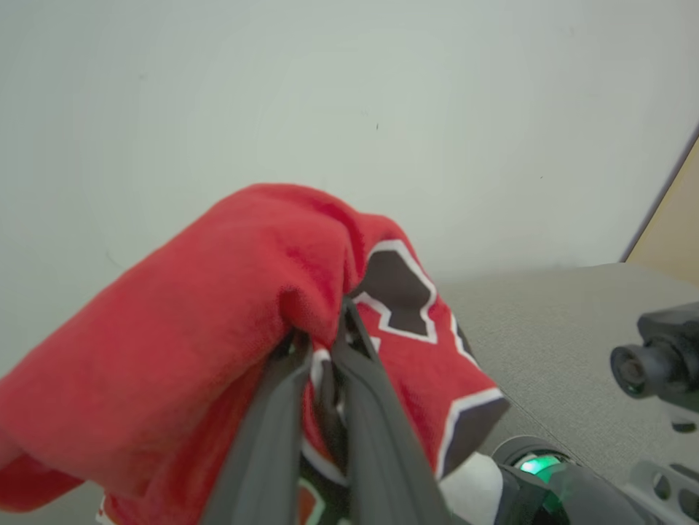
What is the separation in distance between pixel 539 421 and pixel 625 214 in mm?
1292

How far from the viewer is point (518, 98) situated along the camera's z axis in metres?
0.794

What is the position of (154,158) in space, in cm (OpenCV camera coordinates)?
(-25.8, -13.9, 45.0)

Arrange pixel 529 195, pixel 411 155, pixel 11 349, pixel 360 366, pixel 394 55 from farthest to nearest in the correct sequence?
pixel 529 195 → pixel 411 155 → pixel 394 55 → pixel 11 349 → pixel 360 366

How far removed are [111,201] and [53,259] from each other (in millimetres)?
111

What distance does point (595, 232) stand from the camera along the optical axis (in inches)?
52.47

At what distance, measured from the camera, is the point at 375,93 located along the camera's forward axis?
1.960 feet

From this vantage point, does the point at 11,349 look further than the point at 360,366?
Yes

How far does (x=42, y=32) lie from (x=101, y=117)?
95mm

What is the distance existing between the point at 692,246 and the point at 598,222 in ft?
1.306

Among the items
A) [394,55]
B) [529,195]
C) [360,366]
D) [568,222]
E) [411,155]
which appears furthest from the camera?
[568,222]

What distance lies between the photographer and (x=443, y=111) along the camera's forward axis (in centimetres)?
69.5

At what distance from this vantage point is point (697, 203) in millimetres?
1372

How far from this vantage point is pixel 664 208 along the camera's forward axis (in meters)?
1.464

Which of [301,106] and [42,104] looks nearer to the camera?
[42,104]

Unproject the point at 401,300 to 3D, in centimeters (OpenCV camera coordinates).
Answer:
(1.6, 1.2, 11.3)

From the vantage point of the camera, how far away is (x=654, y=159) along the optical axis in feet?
4.367

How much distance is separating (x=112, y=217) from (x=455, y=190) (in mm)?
668

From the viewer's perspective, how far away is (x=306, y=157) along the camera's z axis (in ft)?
1.890

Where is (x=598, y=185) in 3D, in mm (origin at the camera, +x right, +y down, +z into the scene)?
(776, -240, 1178)

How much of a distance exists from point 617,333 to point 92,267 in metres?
0.836

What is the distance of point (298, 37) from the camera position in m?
0.491

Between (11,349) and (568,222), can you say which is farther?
(568,222)
